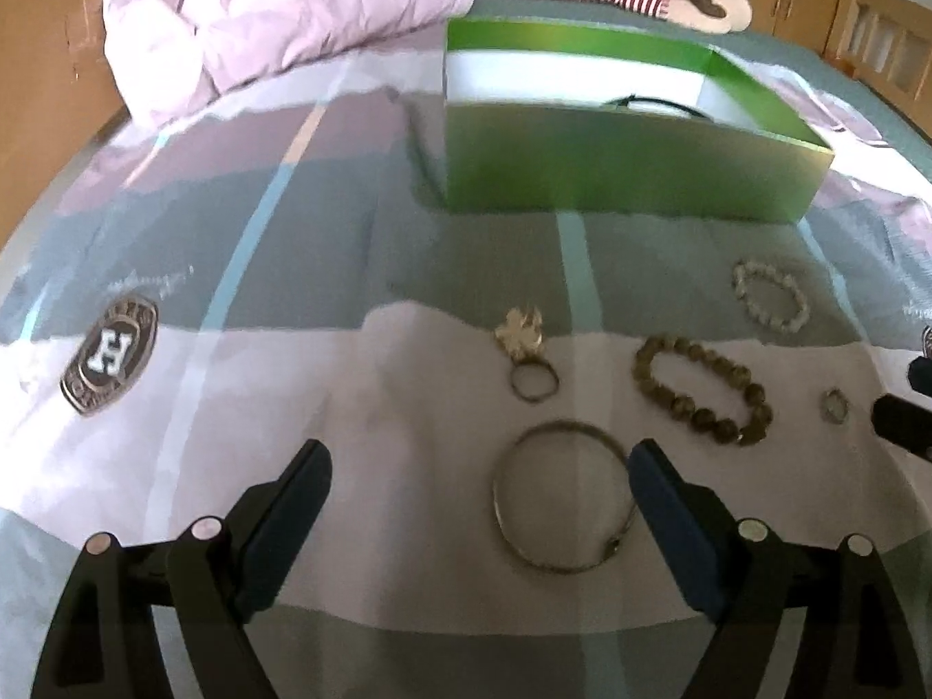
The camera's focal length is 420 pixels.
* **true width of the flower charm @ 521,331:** 0.021 m
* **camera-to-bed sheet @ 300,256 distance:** 0.222 m
